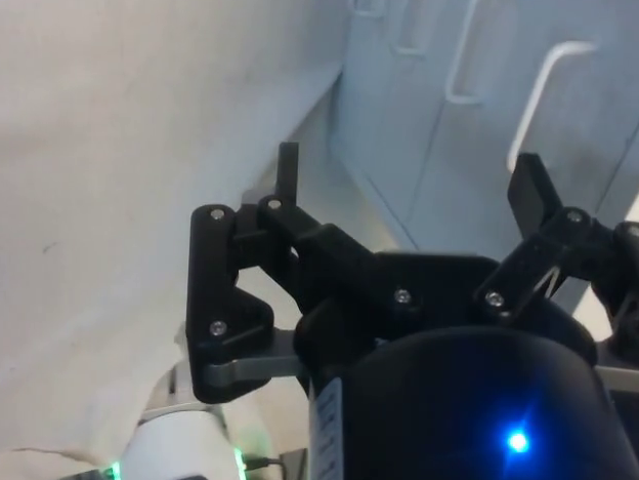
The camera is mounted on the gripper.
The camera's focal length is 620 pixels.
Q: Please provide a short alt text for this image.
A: Black robotic gripper near cabinet with white handles
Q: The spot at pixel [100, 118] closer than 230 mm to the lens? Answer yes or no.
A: no
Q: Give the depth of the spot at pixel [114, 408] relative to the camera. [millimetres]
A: 717
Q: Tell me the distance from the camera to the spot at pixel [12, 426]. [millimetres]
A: 694
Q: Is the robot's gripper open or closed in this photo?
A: The gripper is open.
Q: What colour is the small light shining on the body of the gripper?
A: The small light on the gripper is blue.
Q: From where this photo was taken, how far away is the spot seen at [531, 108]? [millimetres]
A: 290
